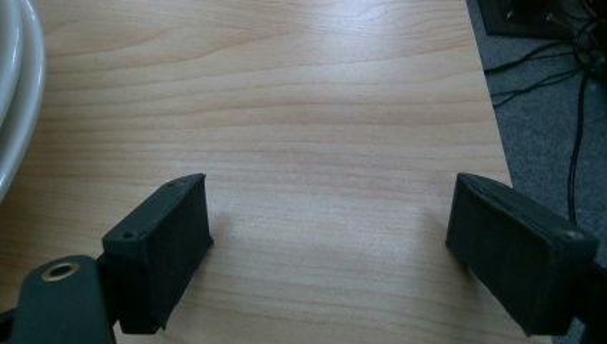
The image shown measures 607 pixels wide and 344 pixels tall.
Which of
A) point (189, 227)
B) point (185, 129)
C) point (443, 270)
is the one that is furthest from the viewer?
point (185, 129)

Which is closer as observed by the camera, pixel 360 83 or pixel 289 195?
pixel 289 195

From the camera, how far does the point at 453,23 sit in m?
0.154

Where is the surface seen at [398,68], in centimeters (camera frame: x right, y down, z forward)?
(4.3, -4.7, 14.0)

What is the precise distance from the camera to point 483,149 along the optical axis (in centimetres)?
12.0

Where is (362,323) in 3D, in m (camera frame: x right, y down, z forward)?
(0.018, 0.045, 0.092)

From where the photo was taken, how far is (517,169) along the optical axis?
0.859 m

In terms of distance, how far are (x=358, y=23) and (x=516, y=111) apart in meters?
1.021

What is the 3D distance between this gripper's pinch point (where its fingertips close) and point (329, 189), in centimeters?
0.1

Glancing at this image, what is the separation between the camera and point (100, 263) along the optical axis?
2.43 inches

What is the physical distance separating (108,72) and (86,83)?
1.0cm

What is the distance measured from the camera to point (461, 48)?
146 mm

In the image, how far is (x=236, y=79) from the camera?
137 millimetres

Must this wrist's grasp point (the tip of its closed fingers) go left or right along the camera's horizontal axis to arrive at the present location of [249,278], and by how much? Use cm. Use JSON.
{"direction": "left", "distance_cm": 2.6}

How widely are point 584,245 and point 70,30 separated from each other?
0.208 meters

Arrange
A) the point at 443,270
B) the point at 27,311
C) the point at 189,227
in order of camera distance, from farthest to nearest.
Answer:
the point at 443,270 > the point at 189,227 > the point at 27,311

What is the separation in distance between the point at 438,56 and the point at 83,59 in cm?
16.5

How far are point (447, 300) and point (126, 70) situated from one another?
6.16 inches

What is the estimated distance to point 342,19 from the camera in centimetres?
15.6

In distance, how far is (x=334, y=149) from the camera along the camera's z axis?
0.120 metres

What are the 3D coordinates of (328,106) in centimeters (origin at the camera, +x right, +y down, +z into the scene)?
(1.1, -2.7, 13.0)

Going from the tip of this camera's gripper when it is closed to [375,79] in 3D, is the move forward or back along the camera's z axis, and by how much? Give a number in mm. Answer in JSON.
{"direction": "forward", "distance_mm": 25}

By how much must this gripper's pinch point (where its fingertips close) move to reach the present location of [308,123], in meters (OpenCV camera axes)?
(-0.007, -0.026, 0.014)

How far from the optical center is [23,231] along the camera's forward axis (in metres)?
0.105

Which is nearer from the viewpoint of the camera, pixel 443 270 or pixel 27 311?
pixel 27 311

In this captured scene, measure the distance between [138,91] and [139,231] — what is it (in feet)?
0.314
